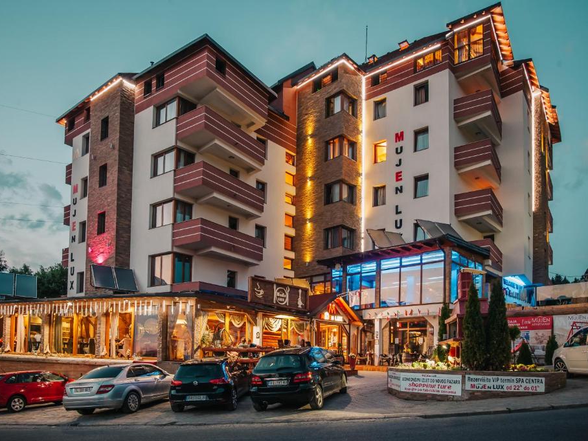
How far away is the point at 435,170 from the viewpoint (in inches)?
1481

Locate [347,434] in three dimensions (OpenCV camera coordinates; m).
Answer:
(1.08, 4.32, 11.77)

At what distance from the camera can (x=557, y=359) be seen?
1991cm

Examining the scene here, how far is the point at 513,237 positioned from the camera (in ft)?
127

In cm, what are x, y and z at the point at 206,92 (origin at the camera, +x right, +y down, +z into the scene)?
(-551, -811, 3696)

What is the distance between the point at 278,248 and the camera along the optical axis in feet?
139

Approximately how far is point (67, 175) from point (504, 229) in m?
31.6

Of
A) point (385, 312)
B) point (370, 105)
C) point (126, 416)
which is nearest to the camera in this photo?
point (126, 416)

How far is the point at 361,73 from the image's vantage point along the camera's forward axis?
43.8 meters

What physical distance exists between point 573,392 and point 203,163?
78.0ft

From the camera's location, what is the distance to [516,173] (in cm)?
3967

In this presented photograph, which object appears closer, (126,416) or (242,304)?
(126,416)

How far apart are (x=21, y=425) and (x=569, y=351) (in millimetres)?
17112

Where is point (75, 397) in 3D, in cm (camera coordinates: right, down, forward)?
(-633, 512, 1694)

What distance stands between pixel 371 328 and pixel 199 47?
20.2m

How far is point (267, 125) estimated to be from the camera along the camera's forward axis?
140ft

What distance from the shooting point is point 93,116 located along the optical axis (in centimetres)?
4111

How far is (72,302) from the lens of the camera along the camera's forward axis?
2980cm

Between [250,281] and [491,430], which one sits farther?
[250,281]

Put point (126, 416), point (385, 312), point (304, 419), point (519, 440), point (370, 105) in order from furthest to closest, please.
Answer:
point (370, 105)
point (385, 312)
point (126, 416)
point (304, 419)
point (519, 440)

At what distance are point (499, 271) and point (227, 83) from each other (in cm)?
2096

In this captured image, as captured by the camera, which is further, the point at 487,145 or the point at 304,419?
the point at 487,145

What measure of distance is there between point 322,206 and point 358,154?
458cm
